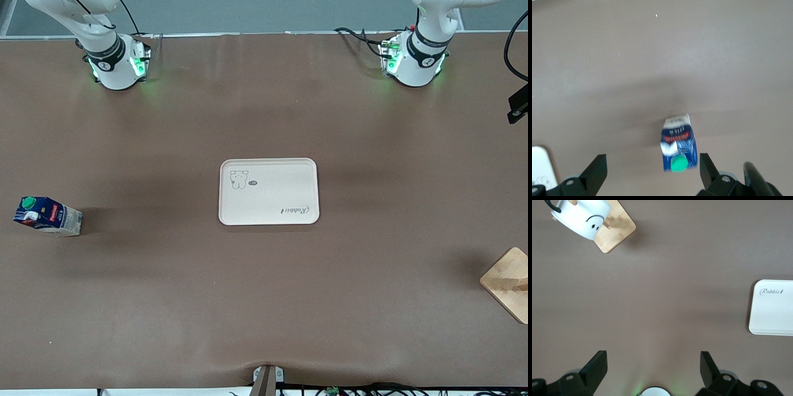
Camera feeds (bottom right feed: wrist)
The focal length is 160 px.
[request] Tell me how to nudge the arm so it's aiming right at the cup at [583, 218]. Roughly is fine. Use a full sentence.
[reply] For a straight-on approach to the cup at [583, 218], shift the end effector 15 cm left and 21 cm up.
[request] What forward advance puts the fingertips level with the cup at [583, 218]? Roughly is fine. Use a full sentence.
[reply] The cup at [583, 218] lies ahead of the gripper tips, along the gripper axis, by 17 cm.
